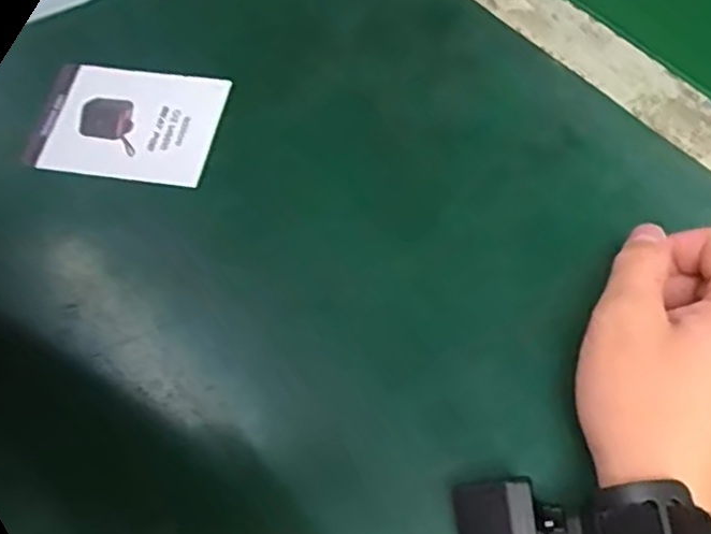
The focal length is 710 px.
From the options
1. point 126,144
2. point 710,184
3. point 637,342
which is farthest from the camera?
point 126,144

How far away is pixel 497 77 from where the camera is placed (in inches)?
15.40

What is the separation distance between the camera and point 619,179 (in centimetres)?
34.4

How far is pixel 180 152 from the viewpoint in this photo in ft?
1.22

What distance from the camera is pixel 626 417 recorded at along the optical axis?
24.3cm

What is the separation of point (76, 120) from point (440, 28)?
21.4 cm

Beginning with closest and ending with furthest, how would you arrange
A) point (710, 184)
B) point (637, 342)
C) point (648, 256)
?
point (637, 342), point (648, 256), point (710, 184)

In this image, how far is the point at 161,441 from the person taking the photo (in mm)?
333

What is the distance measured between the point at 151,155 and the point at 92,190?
3.9 centimetres

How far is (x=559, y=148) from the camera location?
1.198 feet

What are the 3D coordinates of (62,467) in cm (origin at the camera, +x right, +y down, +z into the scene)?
(-13.7, 9.4, 33.0)

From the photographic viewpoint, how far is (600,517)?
0.23m

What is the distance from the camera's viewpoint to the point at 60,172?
37.2 centimetres

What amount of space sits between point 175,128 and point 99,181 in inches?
1.92

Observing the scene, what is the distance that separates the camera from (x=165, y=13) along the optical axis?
0.48 metres

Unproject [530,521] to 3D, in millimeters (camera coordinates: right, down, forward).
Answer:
(63, 92, 254)

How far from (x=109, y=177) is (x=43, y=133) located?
1.98 inches

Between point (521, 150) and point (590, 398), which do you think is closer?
point (590, 398)

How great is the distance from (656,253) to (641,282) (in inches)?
0.84

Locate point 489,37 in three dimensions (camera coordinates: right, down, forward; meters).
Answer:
(0.076, -0.131, 0.401)

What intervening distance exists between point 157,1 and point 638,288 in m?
0.35

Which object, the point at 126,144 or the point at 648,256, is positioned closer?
the point at 648,256

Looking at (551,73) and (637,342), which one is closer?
(637,342)
